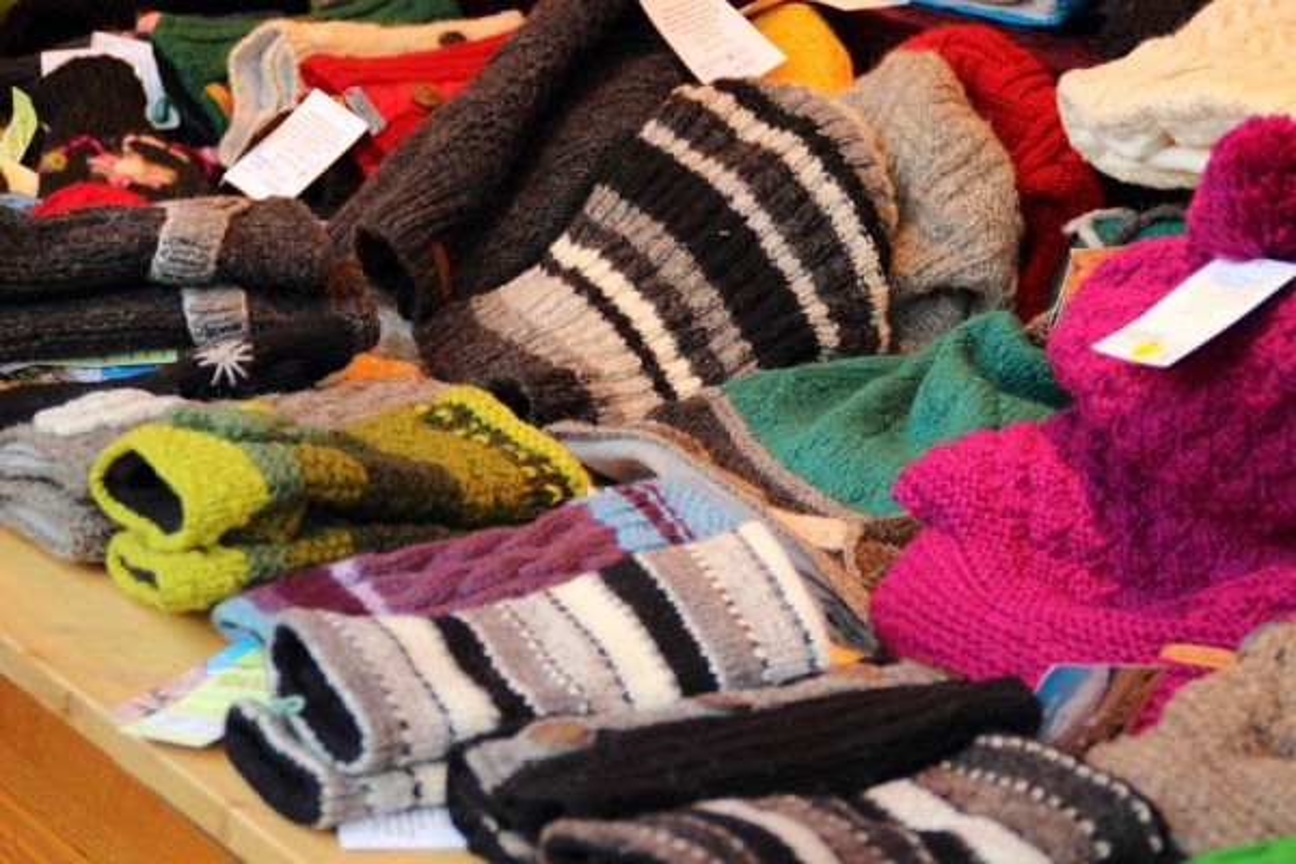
Looking through the camera, the knitted glove at <551, 653> is about 0.941 metres away.
The scene depth at the striped knitted hat at <694, 262> is 1.303 metres.
